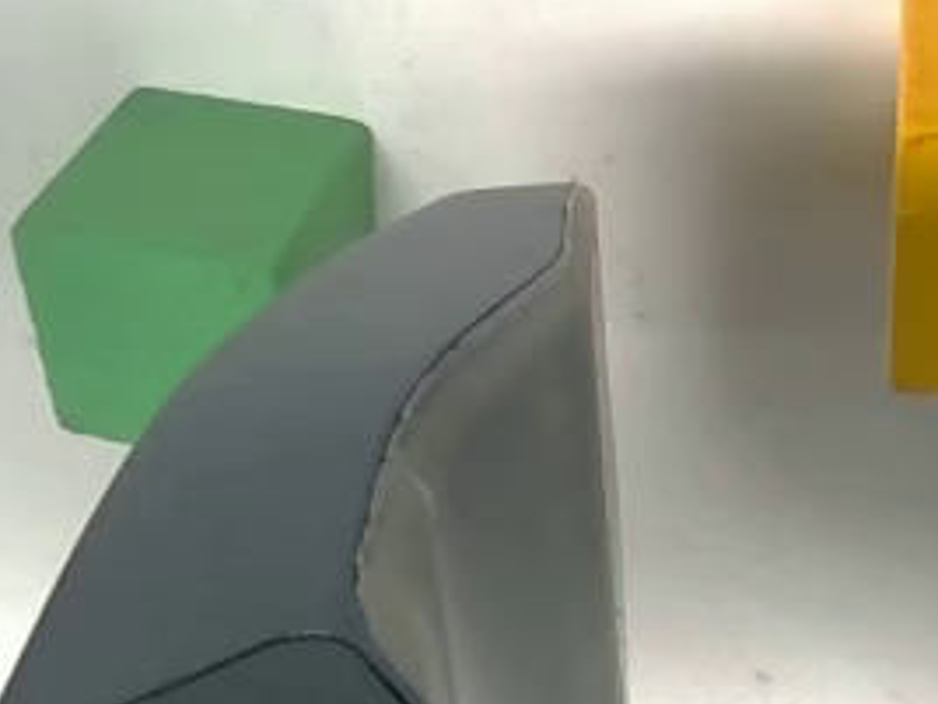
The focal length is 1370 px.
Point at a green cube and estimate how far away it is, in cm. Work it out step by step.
Position in the image: (194, 201)
Opposite edges: (39, 350), (306, 112)
Span in pixels = √((306 - 39)² + (350 - 112)²) = 358 px
Actual span ≈ 5.3 cm
Depth = focal length × actual span / span in pixels = 1370 × 5.3 / 358 = 20.3 cm
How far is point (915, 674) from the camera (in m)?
0.27
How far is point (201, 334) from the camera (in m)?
0.19
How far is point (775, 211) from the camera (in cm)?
21.0
